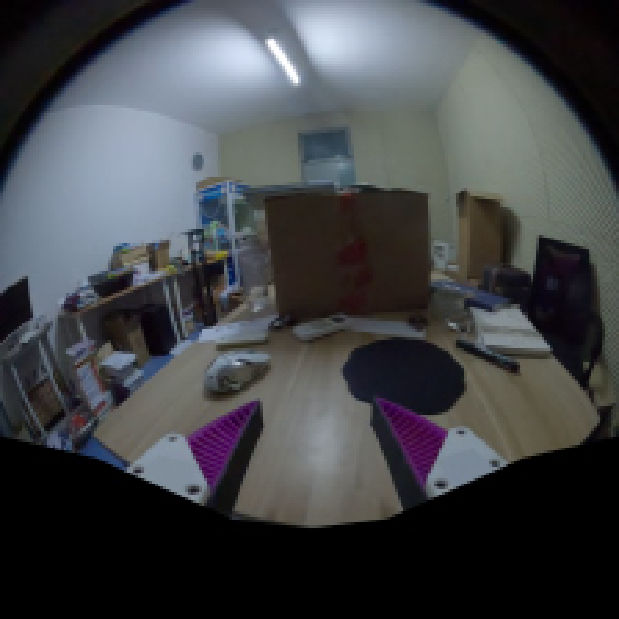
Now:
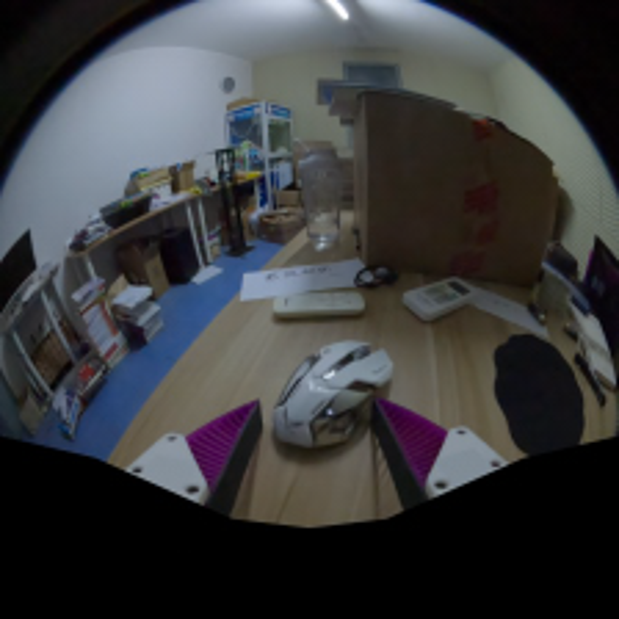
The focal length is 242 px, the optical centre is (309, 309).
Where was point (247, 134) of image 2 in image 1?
[214, 214]
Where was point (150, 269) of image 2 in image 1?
[133, 339]
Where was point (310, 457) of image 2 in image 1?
[218, 398]
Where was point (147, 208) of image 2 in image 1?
[130, 282]
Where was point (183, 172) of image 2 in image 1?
[160, 251]
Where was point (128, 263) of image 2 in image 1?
[113, 332]
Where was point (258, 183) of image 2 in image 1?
[226, 263]
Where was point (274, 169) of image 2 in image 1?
[241, 249]
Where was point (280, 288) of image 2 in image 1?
[222, 334]
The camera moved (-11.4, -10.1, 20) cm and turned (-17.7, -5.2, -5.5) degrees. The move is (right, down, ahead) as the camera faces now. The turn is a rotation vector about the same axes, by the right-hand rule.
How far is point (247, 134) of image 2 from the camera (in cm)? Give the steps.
In image 1: (214, 214)
Lens distortion: too large to triangulate
Depth ≈ 271.4 cm
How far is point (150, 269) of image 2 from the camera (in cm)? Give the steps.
In image 1: (133, 339)
Lens distortion: too large to triangulate
Depth ≈ 166.3 cm
